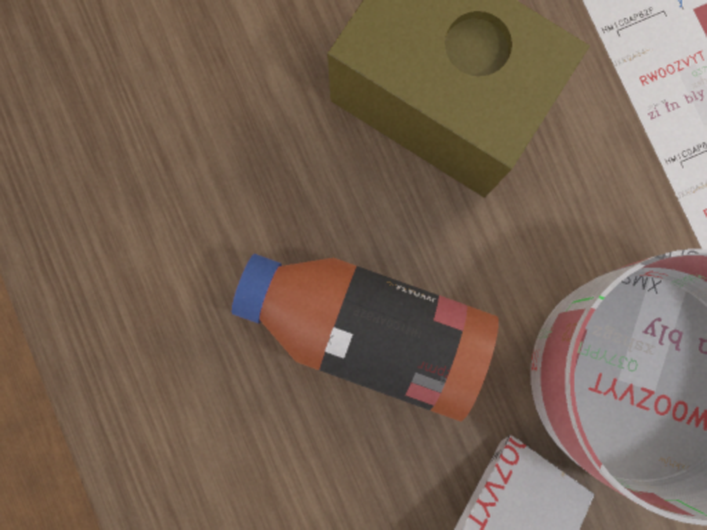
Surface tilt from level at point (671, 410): 0 deg
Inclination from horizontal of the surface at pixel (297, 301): 29 deg
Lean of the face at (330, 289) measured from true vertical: 67 deg
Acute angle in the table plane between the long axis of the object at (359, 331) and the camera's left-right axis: 20 deg
